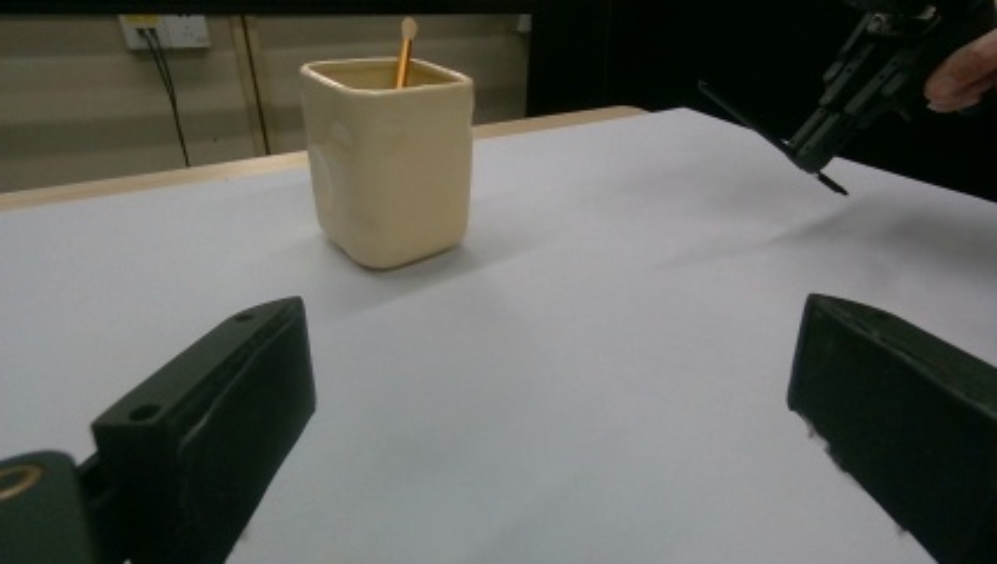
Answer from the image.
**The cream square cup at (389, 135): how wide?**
approx. 9.7 cm

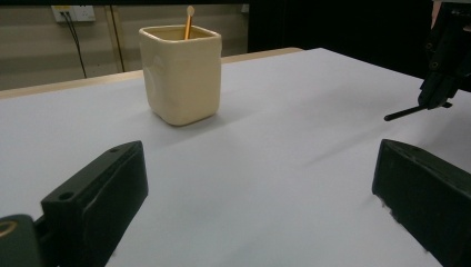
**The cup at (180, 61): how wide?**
approx. 9.8 cm

